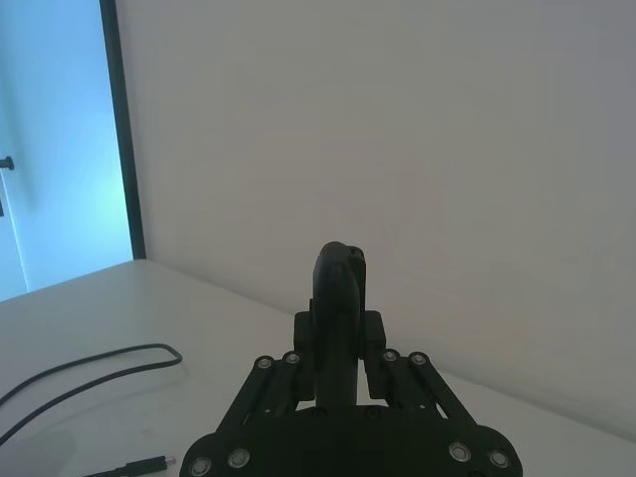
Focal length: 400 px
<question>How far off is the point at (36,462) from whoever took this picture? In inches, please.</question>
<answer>Roughly 11.8 in.</answer>
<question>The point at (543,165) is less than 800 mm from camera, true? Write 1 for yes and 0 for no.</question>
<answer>1</answer>
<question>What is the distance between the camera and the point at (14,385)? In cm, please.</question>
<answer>Around 38.6 cm.</answer>
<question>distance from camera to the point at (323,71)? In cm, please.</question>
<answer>About 44.5 cm from the camera.</answer>
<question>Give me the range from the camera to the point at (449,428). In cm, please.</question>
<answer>10.4 cm or so.</answer>
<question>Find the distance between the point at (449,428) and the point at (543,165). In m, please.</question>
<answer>Somewhere around 0.303 m.</answer>
